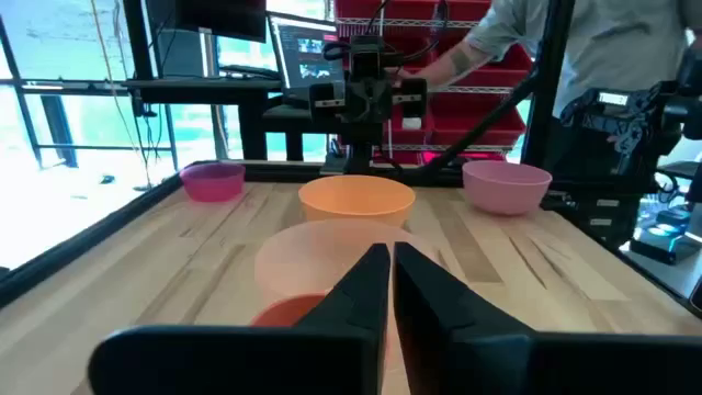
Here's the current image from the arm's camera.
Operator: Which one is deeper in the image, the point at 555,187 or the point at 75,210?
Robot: the point at 75,210
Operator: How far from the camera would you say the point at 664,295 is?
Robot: about 409 millimeters
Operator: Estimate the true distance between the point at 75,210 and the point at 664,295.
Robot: about 3574 millimeters
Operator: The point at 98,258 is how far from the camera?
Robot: about 457 millimeters
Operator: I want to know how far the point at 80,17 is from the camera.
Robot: about 3005 millimeters
